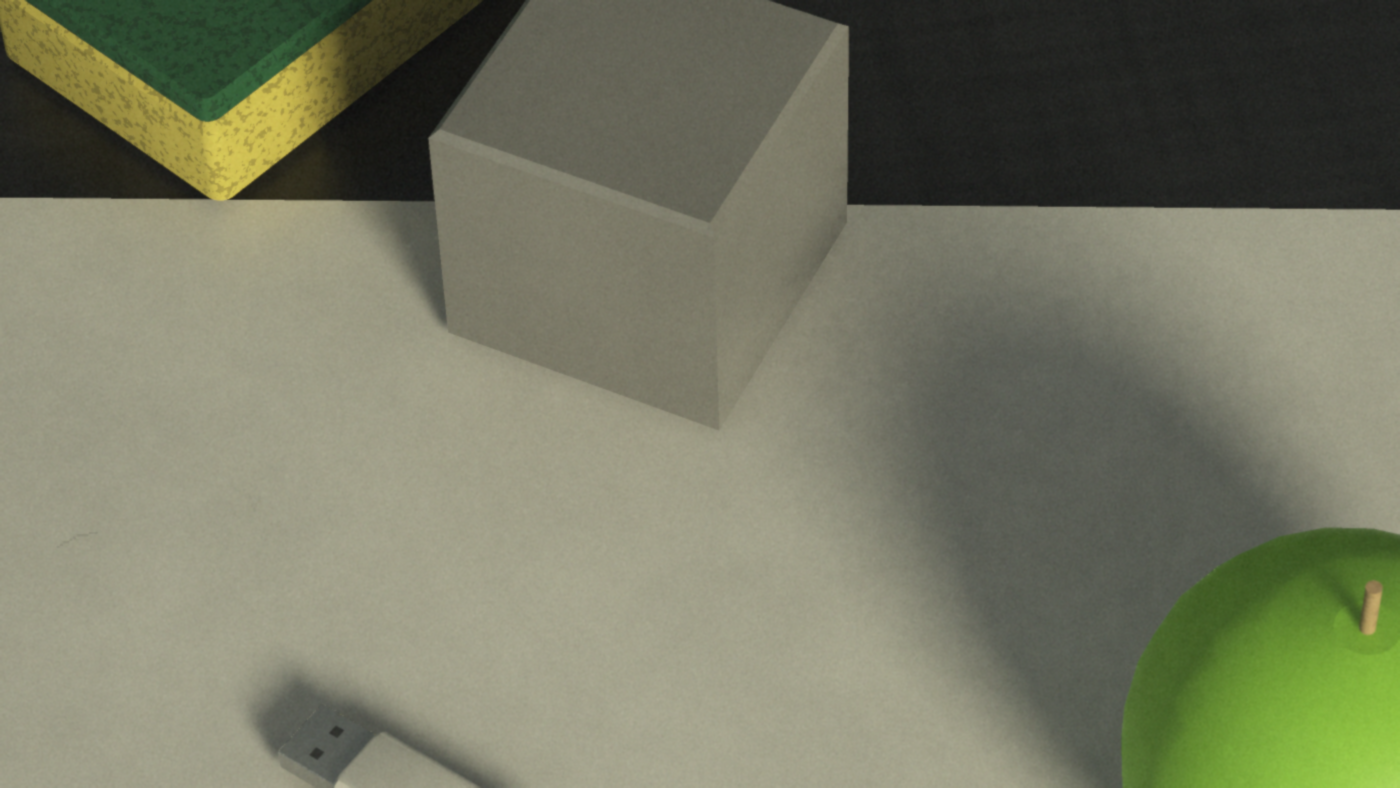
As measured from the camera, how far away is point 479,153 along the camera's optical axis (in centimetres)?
73.1

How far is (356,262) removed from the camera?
0.786m

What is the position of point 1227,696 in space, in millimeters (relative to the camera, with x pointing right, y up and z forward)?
(79, -45, 649)

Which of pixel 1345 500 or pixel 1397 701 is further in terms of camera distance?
pixel 1345 500

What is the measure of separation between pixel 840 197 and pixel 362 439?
0.318ft

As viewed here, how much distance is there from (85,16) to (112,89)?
0.050 feet

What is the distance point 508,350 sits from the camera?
768 mm

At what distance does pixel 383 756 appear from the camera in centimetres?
70.7

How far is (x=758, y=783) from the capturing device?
0.711 m

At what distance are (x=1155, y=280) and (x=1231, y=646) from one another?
0.139 meters

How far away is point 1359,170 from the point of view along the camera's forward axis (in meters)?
0.796

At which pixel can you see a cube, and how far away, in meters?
(644, 191), 0.723 meters

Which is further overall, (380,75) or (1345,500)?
(380,75)

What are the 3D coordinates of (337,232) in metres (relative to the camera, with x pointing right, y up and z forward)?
(-0.066, 0.030, 0.790)

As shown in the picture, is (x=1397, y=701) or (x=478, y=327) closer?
(x=1397, y=701)

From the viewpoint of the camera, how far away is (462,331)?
2.528 feet

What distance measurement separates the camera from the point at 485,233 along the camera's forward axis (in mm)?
746

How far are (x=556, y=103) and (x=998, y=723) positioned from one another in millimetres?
129
